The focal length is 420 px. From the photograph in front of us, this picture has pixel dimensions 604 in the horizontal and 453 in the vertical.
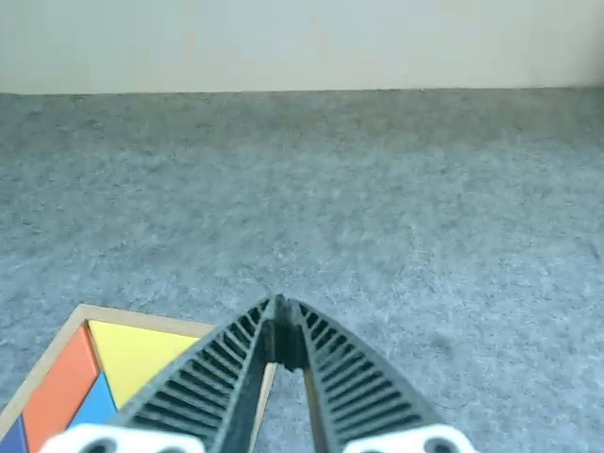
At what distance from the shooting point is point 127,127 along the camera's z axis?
401 mm

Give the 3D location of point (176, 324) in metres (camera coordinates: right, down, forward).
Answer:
(-0.075, 0.053, 0.233)

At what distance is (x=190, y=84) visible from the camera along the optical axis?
0.446m

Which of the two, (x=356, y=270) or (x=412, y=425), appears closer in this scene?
(x=412, y=425)

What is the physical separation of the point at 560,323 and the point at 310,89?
1.051ft

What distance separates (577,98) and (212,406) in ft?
1.531

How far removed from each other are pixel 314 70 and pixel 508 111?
0.630ft

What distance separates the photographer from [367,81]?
17.34 inches

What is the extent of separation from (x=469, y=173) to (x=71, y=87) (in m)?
0.411

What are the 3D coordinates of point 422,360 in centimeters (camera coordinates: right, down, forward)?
(5.8, 7.0, 22.4)

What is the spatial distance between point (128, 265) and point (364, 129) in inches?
9.11

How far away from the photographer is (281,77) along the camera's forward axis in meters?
0.440

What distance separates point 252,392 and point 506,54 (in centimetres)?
43.3

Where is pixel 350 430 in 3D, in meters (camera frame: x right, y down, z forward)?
(0.007, 0.038, 0.080)

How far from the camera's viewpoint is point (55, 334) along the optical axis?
0.792ft

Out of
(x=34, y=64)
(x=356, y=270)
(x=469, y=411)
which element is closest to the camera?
(x=469, y=411)

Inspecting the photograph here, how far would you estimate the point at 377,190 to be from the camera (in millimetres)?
325

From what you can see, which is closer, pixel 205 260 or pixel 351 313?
pixel 351 313

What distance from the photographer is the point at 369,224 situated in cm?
29.9

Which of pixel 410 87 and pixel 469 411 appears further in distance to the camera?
pixel 410 87

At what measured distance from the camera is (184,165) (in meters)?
0.355

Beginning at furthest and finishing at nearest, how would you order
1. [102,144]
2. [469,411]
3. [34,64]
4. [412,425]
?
[34,64] > [102,144] > [469,411] > [412,425]

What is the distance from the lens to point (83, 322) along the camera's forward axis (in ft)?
0.773
